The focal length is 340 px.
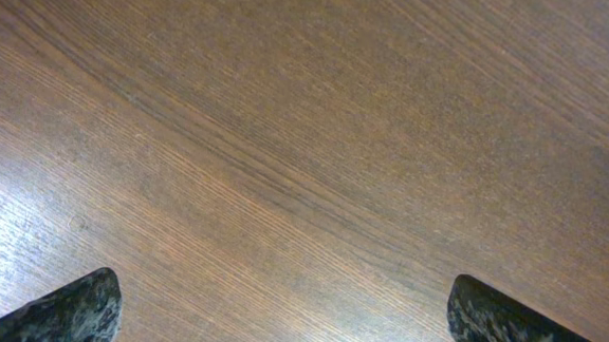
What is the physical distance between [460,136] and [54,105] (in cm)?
30.4

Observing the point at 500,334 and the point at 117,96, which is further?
the point at 117,96

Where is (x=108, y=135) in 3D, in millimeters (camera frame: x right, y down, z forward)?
(-144, -26, 245)

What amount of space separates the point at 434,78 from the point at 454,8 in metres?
0.06

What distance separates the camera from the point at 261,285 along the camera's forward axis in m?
0.26

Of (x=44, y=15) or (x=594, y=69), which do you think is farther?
(x=594, y=69)

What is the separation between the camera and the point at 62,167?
0.799ft

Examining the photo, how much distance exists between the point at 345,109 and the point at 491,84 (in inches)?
4.55

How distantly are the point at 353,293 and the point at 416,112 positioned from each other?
0.15 m

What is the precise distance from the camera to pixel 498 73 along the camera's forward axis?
26.9cm

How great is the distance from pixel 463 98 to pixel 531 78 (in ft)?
0.19

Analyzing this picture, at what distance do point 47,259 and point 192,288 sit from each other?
0.359ft

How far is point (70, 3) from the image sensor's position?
9.44 inches

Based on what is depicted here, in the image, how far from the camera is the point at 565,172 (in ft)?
0.91

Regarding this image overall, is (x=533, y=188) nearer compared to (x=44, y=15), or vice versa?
(x=44, y=15)

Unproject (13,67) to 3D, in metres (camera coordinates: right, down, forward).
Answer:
(-0.211, -0.075, 0.238)

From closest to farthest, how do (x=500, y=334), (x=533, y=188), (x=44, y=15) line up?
(x=500, y=334) < (x=44, y=15) < (x=533, y=188)

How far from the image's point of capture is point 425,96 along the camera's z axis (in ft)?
0.87

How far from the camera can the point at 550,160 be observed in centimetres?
27.5

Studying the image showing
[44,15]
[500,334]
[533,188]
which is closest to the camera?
[500,334]

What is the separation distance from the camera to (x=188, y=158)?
0.25 meters

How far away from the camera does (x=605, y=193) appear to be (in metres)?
0.28

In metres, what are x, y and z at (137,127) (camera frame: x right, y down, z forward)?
(-0.123, -0.032, 0.247)
